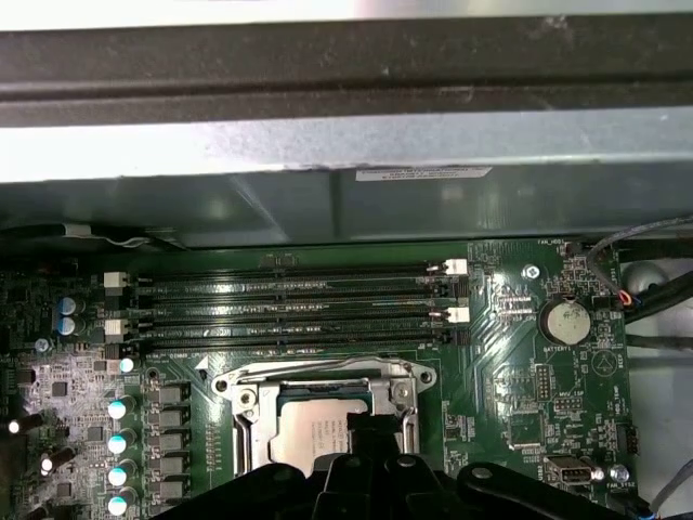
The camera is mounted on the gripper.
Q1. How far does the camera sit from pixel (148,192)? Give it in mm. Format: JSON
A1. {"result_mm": 113}

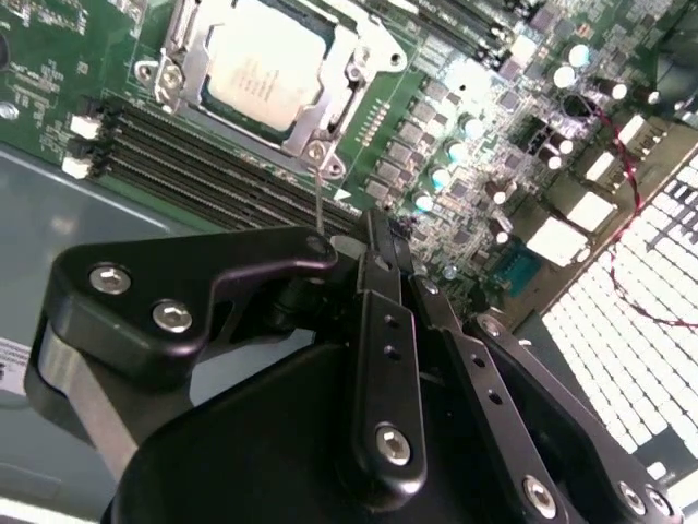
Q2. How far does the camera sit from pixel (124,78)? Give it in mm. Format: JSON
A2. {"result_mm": 190}

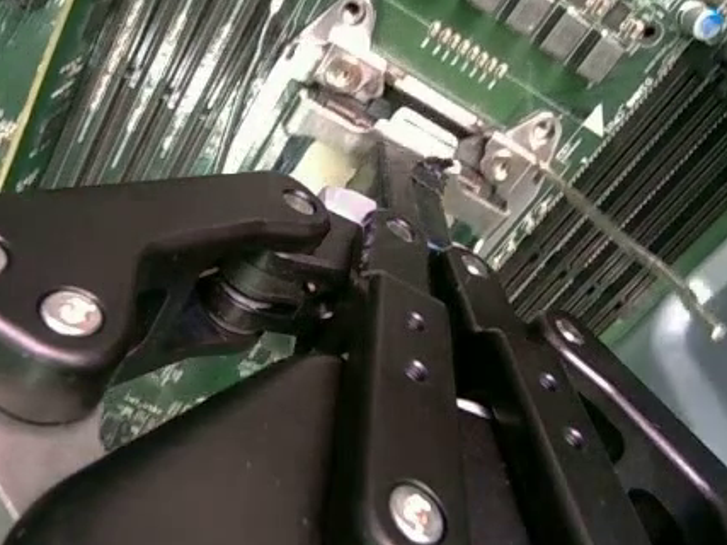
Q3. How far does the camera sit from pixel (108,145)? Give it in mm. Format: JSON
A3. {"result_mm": 170}

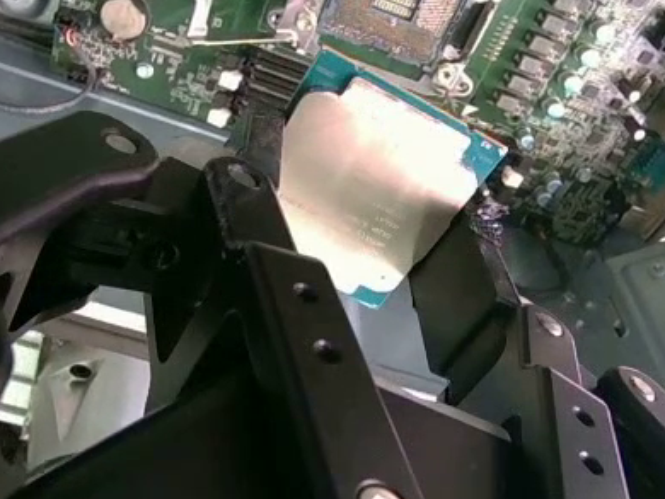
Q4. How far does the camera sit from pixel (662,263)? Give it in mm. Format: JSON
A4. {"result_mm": 311}

